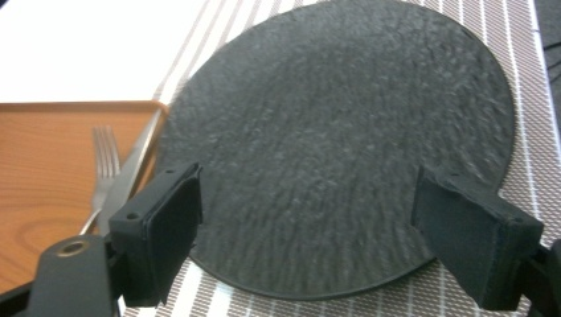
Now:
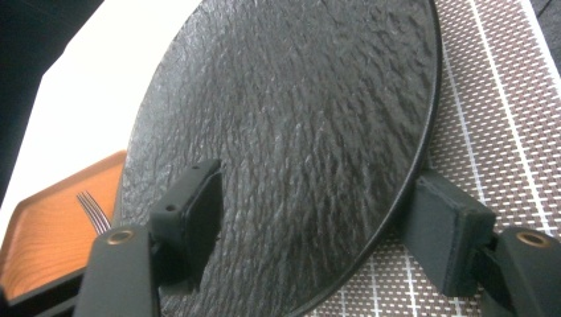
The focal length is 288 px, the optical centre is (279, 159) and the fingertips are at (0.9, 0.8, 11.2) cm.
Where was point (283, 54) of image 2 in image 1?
[365, 86]
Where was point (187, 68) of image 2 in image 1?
[258, 57]
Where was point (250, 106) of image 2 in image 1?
[322, 115]
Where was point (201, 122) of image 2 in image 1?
[263, 109]
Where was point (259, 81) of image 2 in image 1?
[336, 98]
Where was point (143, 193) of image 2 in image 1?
[182, 151]
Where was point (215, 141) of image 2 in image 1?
[276, 131]
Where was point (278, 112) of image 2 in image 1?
[350, 130]
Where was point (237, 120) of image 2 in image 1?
[305, 122]
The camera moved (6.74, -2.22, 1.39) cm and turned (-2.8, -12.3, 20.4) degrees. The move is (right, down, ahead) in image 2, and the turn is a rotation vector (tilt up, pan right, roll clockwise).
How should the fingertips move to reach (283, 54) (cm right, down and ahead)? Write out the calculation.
Same point in image 1: (365, 86)
Lens distortion: small
Without the rotation = (365, 86) rotated by (2.8, 12.3, -20.4) degrees = (401, 25)
Disparity in x = 401 - 283 = 118 px
Pixels from centre = 401 - 279 = 122 px
Depth = (focal length × move right - pixels from centre × move ahead) / disparity = (288 × 6.74 - 122 × 1.39) / 118 = (1941.12 - 169.58) / 118 = 1771.54 / 118 = 15.0 cm
Right of the camera = (x - centre x) × depth / focal length = (283 - 279) × 15.0 / 288 = 0.2 cm
Down from the camera = (y - centre y) × depth / focal length = (54 - 159) × 15.0 / 288 = -5.5 cm
Offset = (right, down, depth) - fingertips = (0.2, -5.5, 15.0) - (0.9, 0.8, 11.2) = (-0.7, -6.3, 3.8) cm
Between the fingers? no
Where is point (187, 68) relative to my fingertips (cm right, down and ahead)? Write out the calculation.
Same point in image 1: (258, 57)
Lens distortion: small
Without the rotation = (258, 57) rotated by (2.8, 12.3, -20.4) degrees = (282, 45)
Disparity in x = 282 - 187 = 95 px
Pixels from centre = 282 - 279 = 3 px
Depth = (focal length × move right - pixels from centre × move ahead) / disparity = (288 × 6.74 - 3 × 1.39) / 95 = (1941.12 - 4.17) / 95 = 1936.95 / 95 = 20.4 cm
Right of the camera = (x - centre x) × depth / focal length = (187 - 279) × 20.4 / 288 = -6.5 cm
Down from the camera = (y - centre y) × depth / focal length = (68 - 159) × 20.4 / 288 = -6.4 cm
Offset = (right, down, depth) - fingertips = (-6.5, -6.4, 20.4) - (0.9, 0.8, 11.2) = (-7.4, -7.2, 9.2) cm
Between the fingers? no
